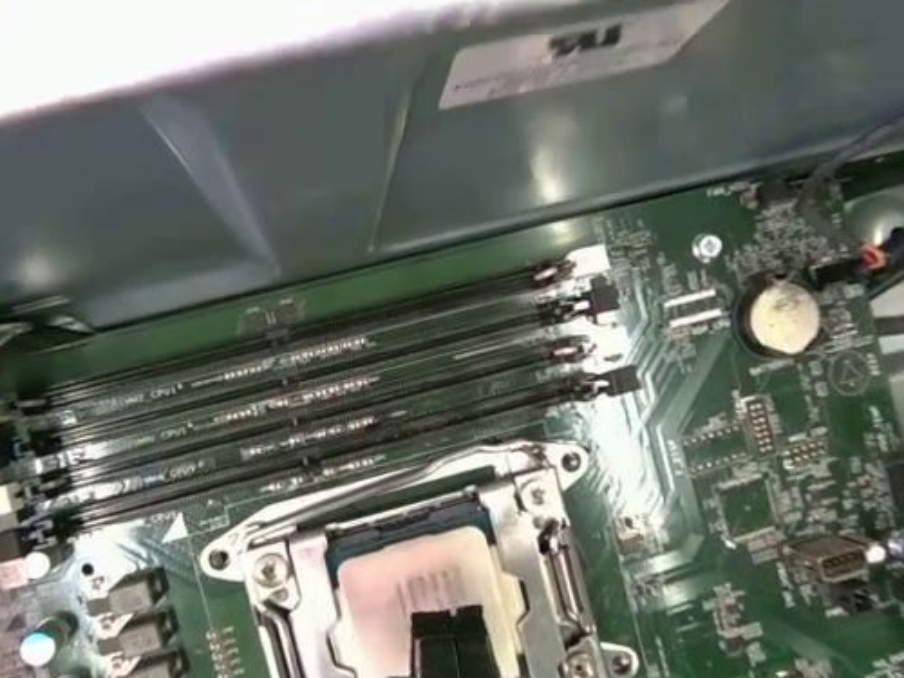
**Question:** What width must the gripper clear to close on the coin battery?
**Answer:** 22 mm

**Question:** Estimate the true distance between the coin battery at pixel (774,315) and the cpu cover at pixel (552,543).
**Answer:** 85 mm

